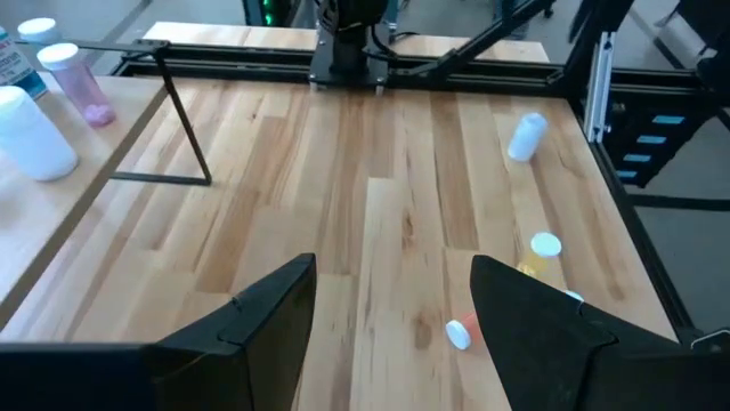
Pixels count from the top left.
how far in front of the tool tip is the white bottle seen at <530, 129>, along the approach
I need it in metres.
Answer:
0.381
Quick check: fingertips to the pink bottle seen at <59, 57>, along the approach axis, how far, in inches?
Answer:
7.7
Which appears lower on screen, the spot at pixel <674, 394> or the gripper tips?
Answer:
the spot at pixel <674, 394>
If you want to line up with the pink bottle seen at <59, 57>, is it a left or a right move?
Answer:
left
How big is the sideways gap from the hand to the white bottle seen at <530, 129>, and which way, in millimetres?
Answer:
right 197
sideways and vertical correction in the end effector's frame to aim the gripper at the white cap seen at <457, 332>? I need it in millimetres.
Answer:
right 73 and down 169
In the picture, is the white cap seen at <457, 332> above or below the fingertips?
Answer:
below
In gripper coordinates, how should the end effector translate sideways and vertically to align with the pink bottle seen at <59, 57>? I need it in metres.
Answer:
left 0.240 and up 0.068
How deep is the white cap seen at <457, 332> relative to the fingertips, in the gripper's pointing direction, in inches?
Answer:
7.3
